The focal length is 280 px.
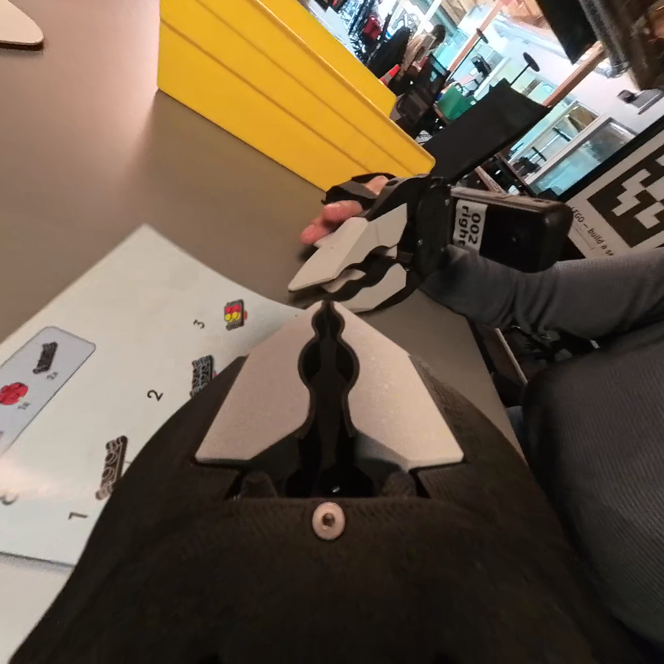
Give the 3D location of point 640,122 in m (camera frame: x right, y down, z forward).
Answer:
(4.512, -3.069, 4.077)

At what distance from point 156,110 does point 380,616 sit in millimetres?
343

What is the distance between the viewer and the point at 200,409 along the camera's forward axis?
0.250 feet

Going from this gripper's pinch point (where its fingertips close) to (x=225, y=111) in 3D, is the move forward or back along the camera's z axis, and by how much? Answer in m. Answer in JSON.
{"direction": "forward", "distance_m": 0.119}

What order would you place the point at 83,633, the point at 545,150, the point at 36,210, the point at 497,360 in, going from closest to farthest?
the point at 83,633 → the point at 36,210 → the point at 497,360 → the point at 545,150

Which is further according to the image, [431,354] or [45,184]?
[431,354]

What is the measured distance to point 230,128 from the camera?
0.284 metres

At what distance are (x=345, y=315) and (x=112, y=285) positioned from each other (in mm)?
119

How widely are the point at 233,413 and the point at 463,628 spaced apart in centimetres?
6.1

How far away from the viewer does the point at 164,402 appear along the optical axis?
0.120 meters

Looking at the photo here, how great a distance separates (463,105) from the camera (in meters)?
3.589

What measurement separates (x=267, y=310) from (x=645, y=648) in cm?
40.6

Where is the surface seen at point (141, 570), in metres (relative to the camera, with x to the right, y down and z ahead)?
(-0.030, 0.038, 0.044)

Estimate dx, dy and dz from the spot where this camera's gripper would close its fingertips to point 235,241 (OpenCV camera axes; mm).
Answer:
(-74, -54, 60)

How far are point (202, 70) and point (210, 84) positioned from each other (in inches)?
0.42

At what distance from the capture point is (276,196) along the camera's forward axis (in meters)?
0.280

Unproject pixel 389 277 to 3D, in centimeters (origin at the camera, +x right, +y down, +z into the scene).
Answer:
(4.4, -4.2, 21.5)

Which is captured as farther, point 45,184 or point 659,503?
point 659,503

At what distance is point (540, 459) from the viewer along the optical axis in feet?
1.090

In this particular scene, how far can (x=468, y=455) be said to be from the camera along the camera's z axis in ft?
0.215

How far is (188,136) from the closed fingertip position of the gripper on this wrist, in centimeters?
22.3

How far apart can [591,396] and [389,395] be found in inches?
14.37

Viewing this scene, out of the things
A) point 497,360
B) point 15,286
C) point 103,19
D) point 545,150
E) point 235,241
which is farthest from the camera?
point 545,150

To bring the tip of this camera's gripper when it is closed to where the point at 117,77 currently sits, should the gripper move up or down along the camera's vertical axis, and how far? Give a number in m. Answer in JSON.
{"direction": "up", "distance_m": 0.196}

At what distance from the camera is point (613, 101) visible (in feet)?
14.233

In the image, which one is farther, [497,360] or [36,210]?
[497,360]

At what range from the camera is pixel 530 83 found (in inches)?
192.45
